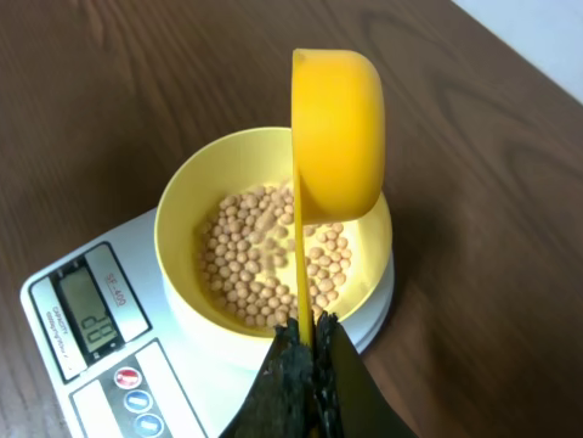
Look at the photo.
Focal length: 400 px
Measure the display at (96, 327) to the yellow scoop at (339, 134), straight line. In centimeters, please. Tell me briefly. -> Around 19.4 centimetres.
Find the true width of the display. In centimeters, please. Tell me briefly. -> Around 1.8 centimetres across.
